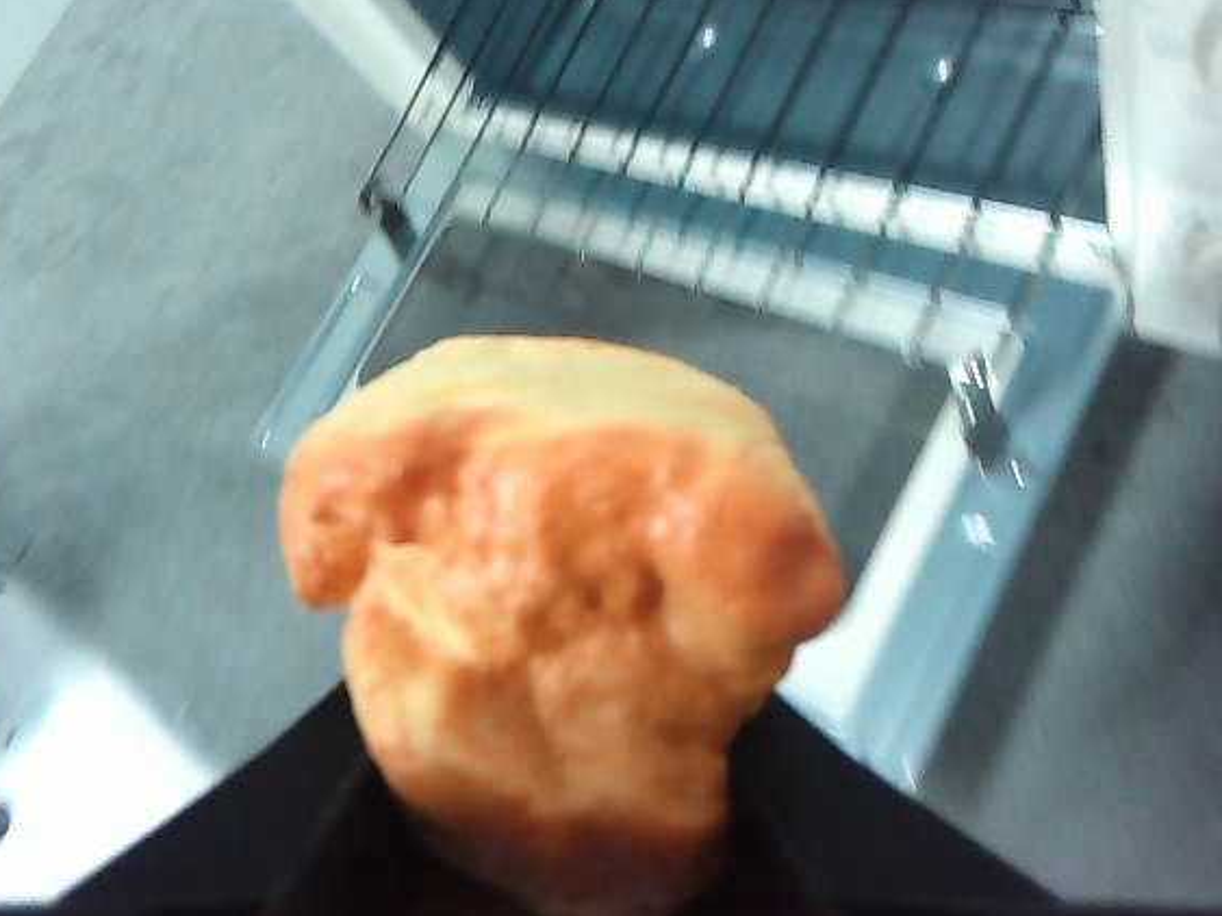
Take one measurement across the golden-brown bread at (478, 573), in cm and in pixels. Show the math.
Actual size ≈ 4.4 cm
Edges: (284, 479), (756, 709)
Apparent size = √((756 − 284)² + (709 − 479)²) = 525 px
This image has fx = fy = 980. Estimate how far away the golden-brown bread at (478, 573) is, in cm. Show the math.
Depth = focal length × actual size ÷ apparent size = 980 × 4.4 ÷ 525 = 8.2 cm
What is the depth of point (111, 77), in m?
0.68
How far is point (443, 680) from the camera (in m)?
0.08
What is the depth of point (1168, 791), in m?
0.26
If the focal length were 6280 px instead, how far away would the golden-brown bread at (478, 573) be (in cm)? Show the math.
Depth = focal length × actual size ÷ apparent size = 6280 × 4.4 ÷ 525 = 52.6 cm
